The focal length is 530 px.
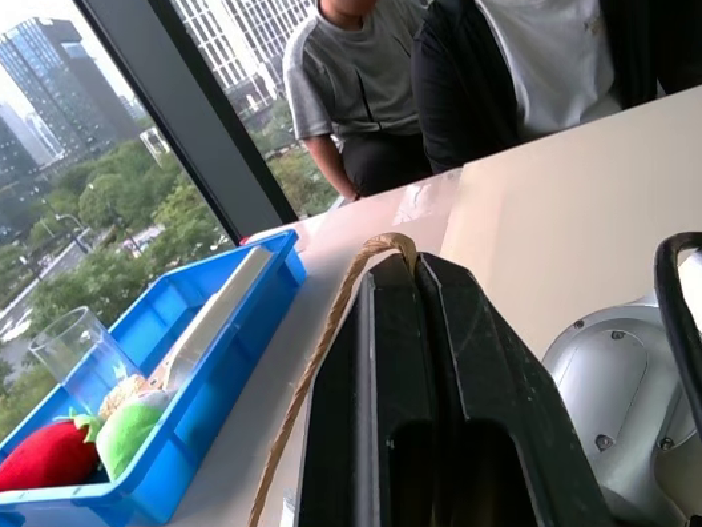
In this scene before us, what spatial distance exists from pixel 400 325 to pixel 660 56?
929 mm

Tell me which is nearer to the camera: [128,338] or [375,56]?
[128,338]

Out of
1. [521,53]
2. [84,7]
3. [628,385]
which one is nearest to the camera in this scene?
[628,385]

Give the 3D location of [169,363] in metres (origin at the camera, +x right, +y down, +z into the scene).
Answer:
(-0.163, 0.090, 0.481)

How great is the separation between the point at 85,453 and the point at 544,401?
51.2 cm

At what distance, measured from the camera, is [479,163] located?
2.430ft

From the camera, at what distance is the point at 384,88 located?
1325mm

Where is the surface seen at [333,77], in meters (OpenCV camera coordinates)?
(-0.046, -0.455, 1.292)

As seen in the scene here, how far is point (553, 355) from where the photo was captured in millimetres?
188

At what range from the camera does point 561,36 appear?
0.810 meters

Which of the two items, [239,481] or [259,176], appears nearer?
[239,481]

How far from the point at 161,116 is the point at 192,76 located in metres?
0.154

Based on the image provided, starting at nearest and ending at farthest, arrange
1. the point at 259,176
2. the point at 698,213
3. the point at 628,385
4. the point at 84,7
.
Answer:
the point at 628,385 < the point at 698,213 < the point at 84,7 < the point at 259,176

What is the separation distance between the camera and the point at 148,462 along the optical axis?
397 millimetres

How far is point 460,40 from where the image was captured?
0.840 meters

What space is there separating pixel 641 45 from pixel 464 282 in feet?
2.927

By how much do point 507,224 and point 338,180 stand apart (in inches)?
34.55

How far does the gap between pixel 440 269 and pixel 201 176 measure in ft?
4.425

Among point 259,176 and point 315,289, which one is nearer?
point 315,289

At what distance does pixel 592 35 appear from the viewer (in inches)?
31.55

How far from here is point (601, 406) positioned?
15.8 cm

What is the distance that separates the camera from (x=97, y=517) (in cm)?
41.4

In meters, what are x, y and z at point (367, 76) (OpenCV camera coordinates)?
(0.040, -0.466, 1.311)
